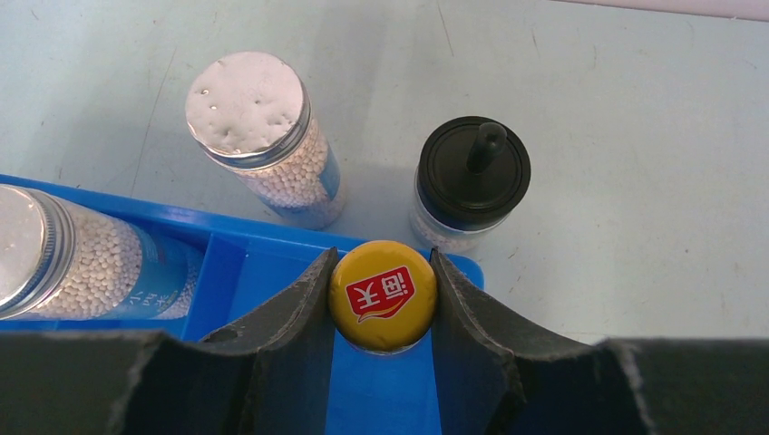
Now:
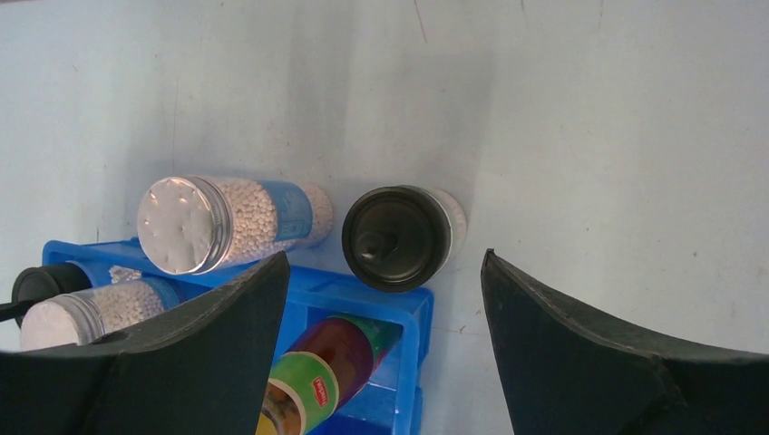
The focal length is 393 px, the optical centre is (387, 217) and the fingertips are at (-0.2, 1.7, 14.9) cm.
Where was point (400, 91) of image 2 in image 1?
[426, 91]
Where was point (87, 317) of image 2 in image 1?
[62, 220]
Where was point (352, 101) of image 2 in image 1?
[376, 93]
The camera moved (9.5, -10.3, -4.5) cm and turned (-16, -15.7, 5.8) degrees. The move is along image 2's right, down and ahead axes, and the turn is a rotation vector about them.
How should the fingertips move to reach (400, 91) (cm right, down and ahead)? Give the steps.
In image 1: (426, 91)
Lens distortion: small
With the camera's turn undone = (426, 91) rotated by (16, 15.7, -5.8) degrees = (534, -72)
Parallax in y = -72 - 91 = -163 px
Pixels from centre = -72 - 217 = -289 px
Depth = (focal length * move down - pixels from centre * move ahead) / parallax = (393 * (-10.3) - (-289) * (-4.5)) / (-163) = (-4047.9 - 1300.5) / (-163) = -5348.4 / (-163) = 32.8 cm
Right of the camera = (x - centre x) * depth / focal length = (400 - 387) * 32.8 / 393 = 1.1 cm
Down from the camera = (y - centre y) * depth / focal length = (91 - 217) * 32.8 / 393 = -10.5 cm
Offset = (right, down, depth) - fingertips = (1.1, -10.5, 32.8) - (-0.2, 1.7, 14.9) = (1.3, -12.2, 17.9) cm
Between the fingers? no
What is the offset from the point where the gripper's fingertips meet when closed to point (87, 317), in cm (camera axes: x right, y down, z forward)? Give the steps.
In image 1: (62, 220)
Lens distortion: small
With the camera's turn undone = (62, 220) rotated by (16, 15.7, -5.8) degrees = (204, 140)
Parallax in y = 140 - 317 = -177 px
Pixels from centre = 140 - 217 = -77 px
Depth = (focal length * move down - pixels from centre * move ahead) / parallax = (393 * (-10.3) - (-77) * (-4.5)) / (-177) = (-4047.9 - 346.5) / (-177) = -4394.4 / (-177) = 24.8 cm
Right of the camera: about -19.2 cm
Down from the camera: about 6.4 cm
Offset = (right, down, depth) - fingertips = (-19.2, 6.4, 24.8) - (-0.2, 1.7, 14.9) = (-19.0, 4.7, 9.9) cm
Between the fingers? no
